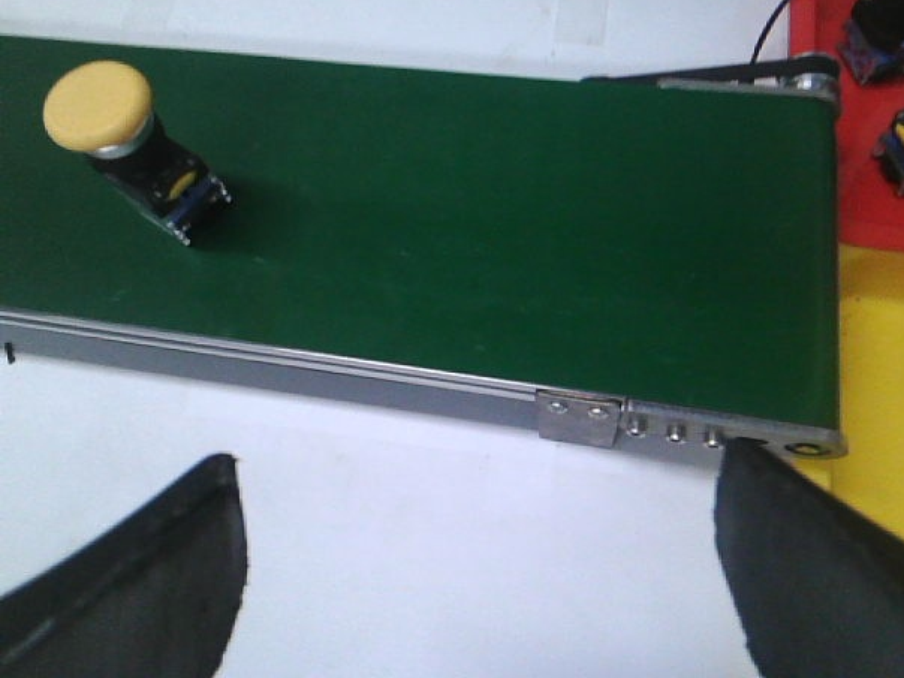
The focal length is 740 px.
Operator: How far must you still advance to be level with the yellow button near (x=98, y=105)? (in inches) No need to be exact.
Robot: 7 inches
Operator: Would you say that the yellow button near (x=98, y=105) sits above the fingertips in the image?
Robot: yes
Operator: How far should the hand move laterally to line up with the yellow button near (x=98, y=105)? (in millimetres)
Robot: left 134 millimetres
